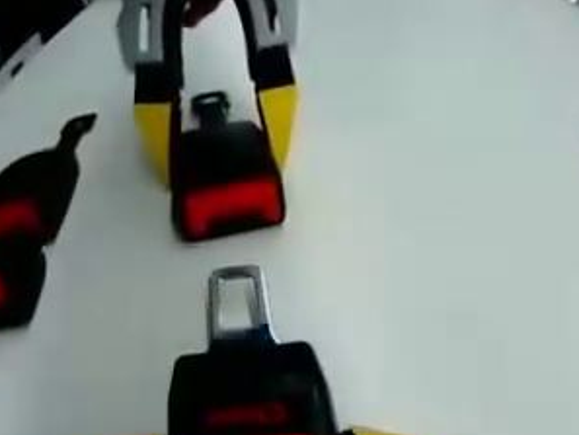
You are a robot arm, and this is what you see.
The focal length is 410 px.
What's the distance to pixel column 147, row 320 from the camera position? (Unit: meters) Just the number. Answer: 0.159
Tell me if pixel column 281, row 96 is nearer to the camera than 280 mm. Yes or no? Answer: Yes.
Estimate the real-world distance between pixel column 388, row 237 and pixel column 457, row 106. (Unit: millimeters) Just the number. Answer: 160
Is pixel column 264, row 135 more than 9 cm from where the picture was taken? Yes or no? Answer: Yes.
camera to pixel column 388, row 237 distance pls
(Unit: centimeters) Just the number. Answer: 18.9
